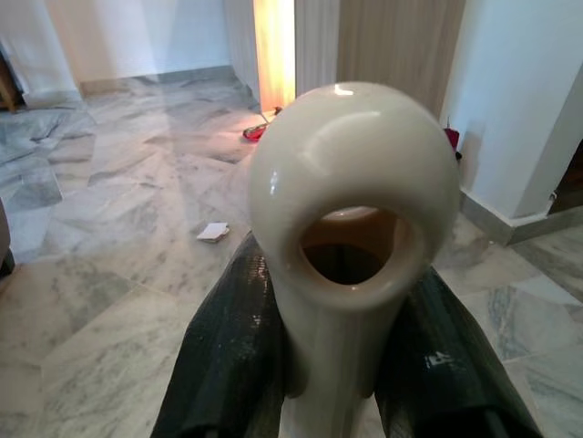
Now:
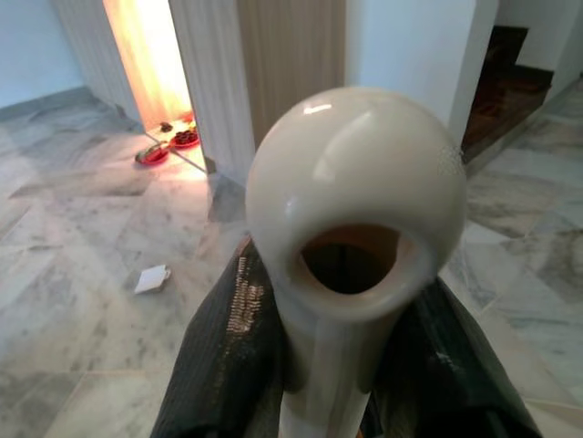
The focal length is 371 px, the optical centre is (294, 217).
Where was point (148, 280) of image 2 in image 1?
[210, 232]
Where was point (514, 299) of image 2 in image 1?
[549, 364]
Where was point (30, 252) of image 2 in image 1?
[140, 186]
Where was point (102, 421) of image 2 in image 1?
[136, 322]
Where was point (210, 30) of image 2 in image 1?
[319, 28]
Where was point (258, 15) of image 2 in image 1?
[360, 19]
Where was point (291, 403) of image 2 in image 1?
on the gripper
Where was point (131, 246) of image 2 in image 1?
[210, 202]
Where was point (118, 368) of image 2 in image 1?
[162, 289]
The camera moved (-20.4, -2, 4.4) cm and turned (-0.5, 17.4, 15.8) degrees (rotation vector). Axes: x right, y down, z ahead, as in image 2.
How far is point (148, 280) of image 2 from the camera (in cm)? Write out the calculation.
In image 1: (210, 232)
Lens distortion: small
Without the rotation = (210, 232) rotated by (0.5, -17.4, -15.8) degrees = (88, 272)
Disparity in x = 88 − 148 = -60 px
Pixels from centre = 88 − 294 = -206 px
Depth = (focal length × move right − pixels from centre × move ahead) ÷ disparity = (371 × (-20.4) − (-206) × 4.4) ÷ (-60) = (-7568.4 − (-906.4)) ÷ (-60) = -6662 ÷ (-60) = 111.0 cm
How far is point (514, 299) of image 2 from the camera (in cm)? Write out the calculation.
In image 1: (549, 364)
Lens distortion: small
Without the rotation = (549, 364) rotated by (0.5, -17.4, -15.8) degrees = (433, 289)
Disparity in x = 433 − 514 = -81 px
Pixels from centre = 433 − 294 = 139 px
Depth = (focal length × move right − pixels from centre × move ahead) ÷ disparity = (371 × (-20.4) − 139 × 4.4) ÷ (-81) = (-7568.4 − 611.6) ÷ (-81) = -8180 ÷ (-81) = 101.0 cm
